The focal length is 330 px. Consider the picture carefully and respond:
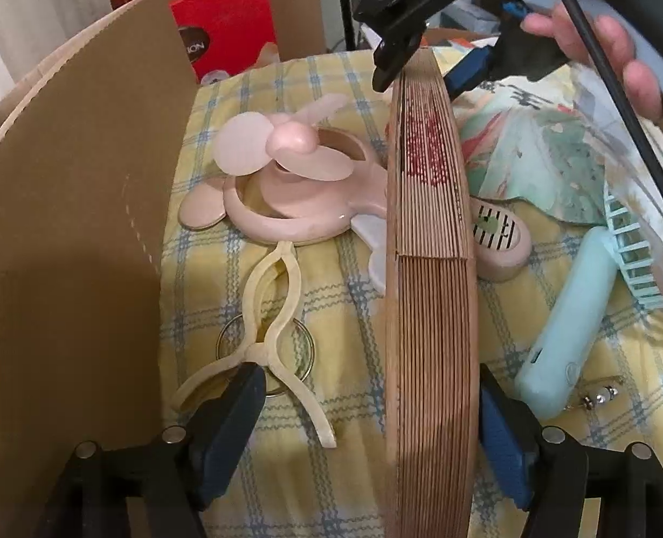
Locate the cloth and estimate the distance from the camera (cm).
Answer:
[313,500], 10.1 cm

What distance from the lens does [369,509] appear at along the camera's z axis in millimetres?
97

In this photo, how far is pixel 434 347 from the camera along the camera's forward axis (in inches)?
3.58

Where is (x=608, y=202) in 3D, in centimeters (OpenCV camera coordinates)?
(12.6, -3.2, 11.1)

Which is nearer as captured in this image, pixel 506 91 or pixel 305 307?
pixel 305 307

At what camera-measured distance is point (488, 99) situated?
0.21 m

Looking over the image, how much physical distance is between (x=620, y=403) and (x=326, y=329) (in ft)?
0.47

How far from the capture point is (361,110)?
0.21 meters

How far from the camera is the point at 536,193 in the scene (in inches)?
6.27

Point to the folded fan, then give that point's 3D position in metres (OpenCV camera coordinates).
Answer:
[429, 267], at (0.030, 0.000, 0.099)

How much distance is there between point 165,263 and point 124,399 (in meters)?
0.08

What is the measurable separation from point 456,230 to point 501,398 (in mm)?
56

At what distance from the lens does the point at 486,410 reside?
0.08 metres

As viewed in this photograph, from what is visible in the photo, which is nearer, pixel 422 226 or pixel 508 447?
pixel 508 447

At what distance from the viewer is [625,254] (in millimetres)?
112

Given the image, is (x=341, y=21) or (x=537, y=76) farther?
(x=341, y=21)

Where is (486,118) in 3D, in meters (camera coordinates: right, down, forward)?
(0.104, -0.105, 0.195)

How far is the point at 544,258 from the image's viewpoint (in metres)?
0.14
